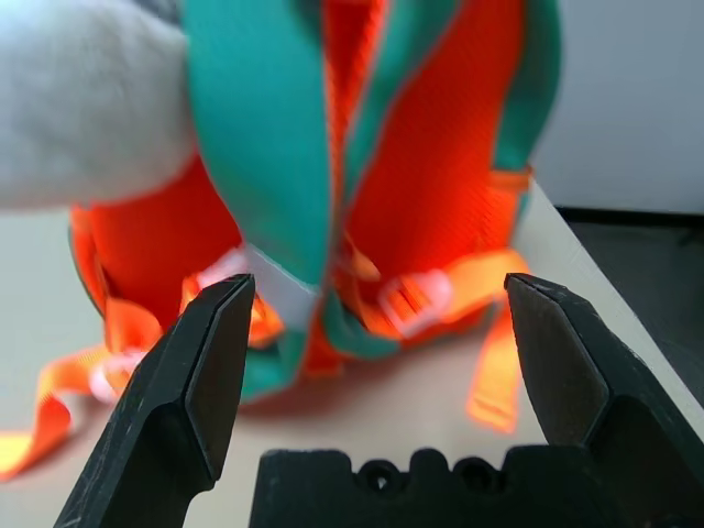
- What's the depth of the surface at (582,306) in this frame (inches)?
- 3.6 in.
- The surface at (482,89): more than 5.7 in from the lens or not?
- Yes.
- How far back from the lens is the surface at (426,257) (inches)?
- 10.4 in.
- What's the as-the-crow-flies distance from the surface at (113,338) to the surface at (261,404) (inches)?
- 3.3 in.
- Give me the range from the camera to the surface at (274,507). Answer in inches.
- 2.2 in.
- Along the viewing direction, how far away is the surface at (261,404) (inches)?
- 9.5 in.
